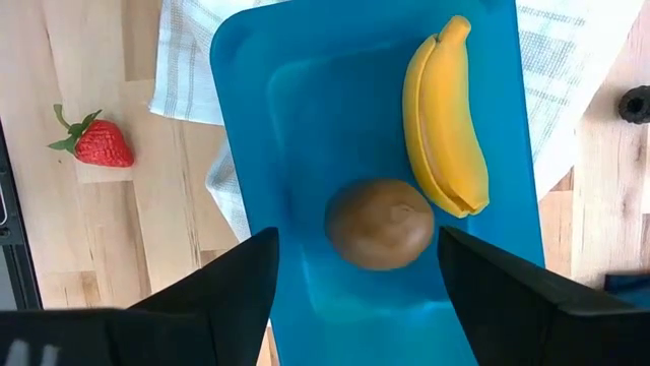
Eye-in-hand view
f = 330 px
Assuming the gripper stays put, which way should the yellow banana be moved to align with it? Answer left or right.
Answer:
Left
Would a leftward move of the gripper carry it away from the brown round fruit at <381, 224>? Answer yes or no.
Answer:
Yes
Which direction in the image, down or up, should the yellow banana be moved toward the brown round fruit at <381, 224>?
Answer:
Down
